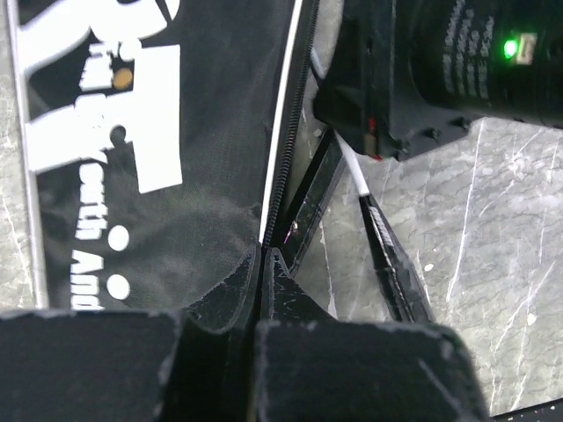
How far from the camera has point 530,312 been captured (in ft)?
0.966

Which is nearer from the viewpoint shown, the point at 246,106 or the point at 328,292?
the point at 246,106

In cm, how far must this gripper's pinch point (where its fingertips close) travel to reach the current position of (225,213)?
7.3

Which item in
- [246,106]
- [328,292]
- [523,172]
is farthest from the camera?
[523,172]

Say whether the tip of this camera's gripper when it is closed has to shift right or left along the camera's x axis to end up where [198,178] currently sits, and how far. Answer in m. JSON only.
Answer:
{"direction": "left", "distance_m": 0.046}

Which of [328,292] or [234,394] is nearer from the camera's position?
[234,394]

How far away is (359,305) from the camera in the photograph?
10.71 inches

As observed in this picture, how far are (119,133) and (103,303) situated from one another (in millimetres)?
114

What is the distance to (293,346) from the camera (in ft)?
0.105

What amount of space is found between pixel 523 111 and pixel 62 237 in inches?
10.36

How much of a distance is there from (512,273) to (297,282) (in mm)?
188

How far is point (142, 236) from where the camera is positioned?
0.223 metres

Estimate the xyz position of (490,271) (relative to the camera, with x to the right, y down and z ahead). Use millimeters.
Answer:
(179, 49, 290)

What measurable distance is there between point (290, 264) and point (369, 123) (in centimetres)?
12.7

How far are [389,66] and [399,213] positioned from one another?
0.561 ft

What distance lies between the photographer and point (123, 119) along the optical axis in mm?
226

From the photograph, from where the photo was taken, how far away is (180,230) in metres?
0.219

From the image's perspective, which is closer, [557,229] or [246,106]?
[246,106]

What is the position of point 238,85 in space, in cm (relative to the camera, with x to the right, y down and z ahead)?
(-2.5, -7.8, 21.0)

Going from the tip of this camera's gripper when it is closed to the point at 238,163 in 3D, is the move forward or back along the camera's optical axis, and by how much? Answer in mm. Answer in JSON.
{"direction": "forward", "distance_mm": 61}

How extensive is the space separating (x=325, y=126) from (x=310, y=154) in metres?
0.026

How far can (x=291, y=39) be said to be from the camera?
0.589 ft

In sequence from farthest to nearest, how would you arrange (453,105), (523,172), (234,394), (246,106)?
(523,172)
(246,106)
(453,105)
(234,394)

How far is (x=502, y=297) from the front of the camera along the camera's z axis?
291 millimetres

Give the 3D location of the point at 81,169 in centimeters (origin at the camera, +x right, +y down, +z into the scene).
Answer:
(-13.4, -3.0, 23.0)

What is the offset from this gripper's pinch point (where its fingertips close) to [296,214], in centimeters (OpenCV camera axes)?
(1.8, -1.7, 10.0)

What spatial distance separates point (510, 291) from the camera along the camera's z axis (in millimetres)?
292
